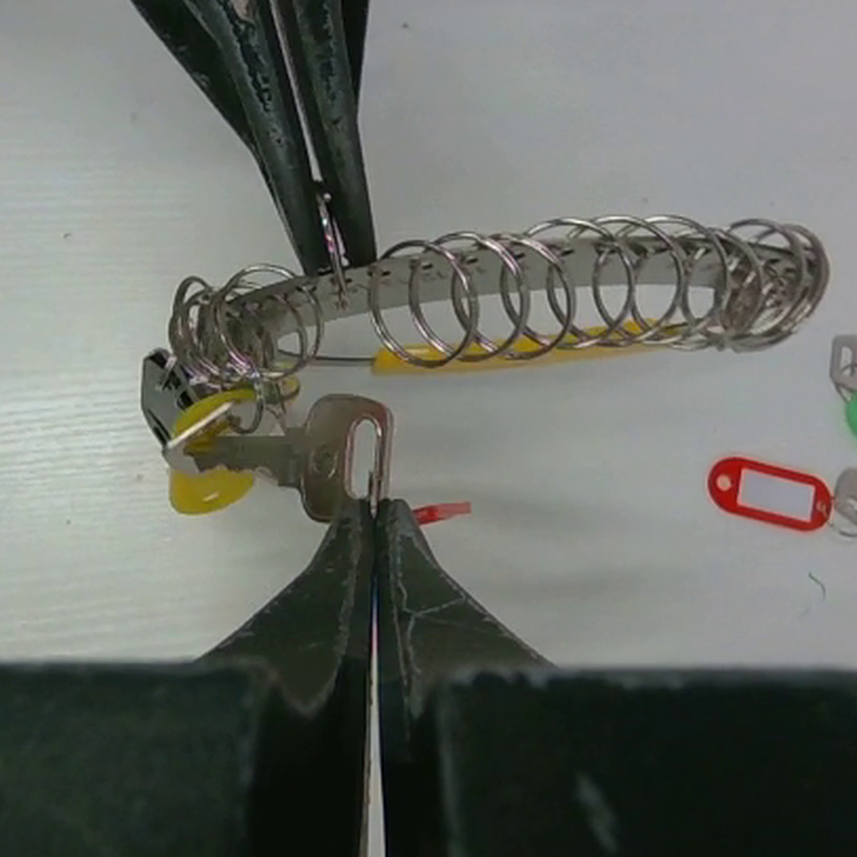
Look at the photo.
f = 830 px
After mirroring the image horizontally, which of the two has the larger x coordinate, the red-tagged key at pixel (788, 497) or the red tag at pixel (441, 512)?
the red tag

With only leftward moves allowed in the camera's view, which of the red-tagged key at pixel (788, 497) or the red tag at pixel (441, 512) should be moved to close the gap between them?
the red-tagged key

